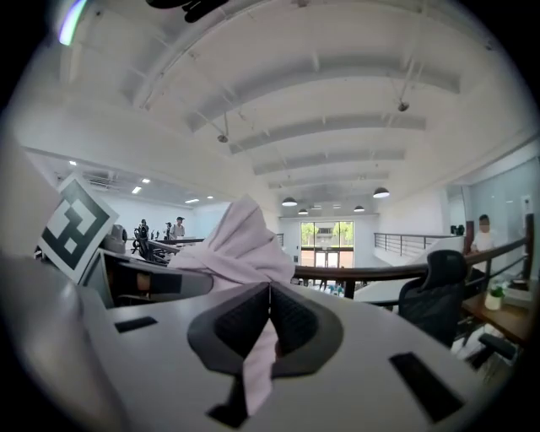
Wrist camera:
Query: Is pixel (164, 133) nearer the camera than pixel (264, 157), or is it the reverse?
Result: pixel (164, 133)
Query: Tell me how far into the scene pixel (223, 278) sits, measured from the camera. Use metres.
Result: 0.14
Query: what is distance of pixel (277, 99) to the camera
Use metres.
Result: 1.96
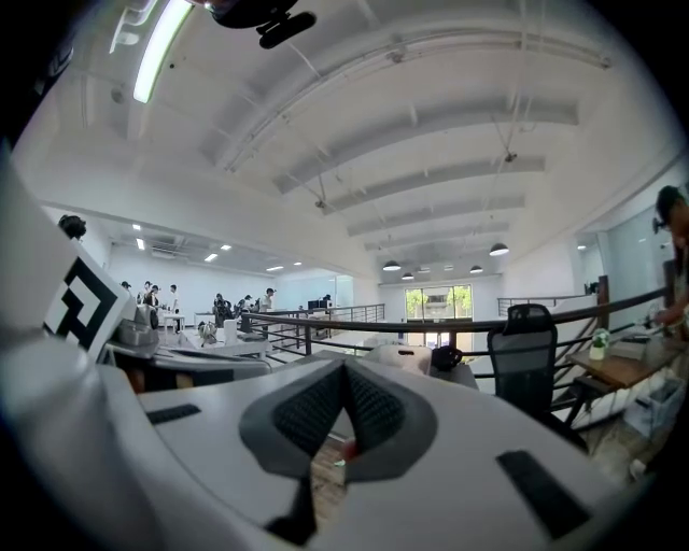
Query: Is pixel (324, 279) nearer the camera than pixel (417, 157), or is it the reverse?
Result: pixel (417, 157)
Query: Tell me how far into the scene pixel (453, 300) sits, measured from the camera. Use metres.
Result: 5.70
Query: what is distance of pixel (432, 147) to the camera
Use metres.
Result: 2.21
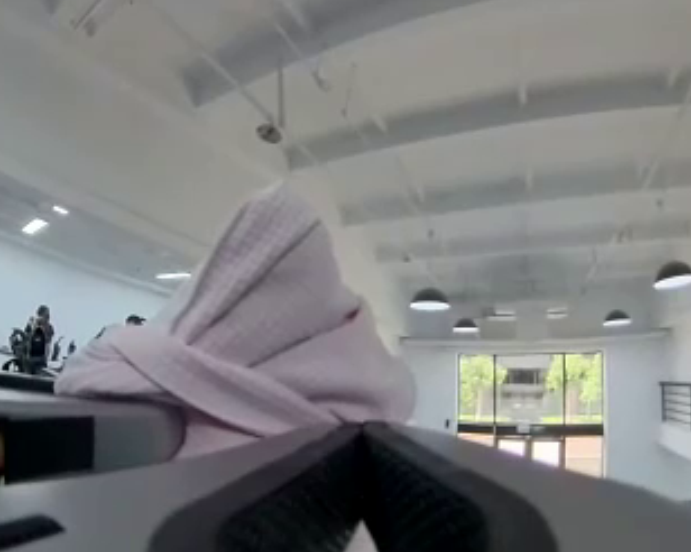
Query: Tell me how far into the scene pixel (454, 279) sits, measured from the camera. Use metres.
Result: 6.10
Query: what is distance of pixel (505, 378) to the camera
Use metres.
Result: 5.68
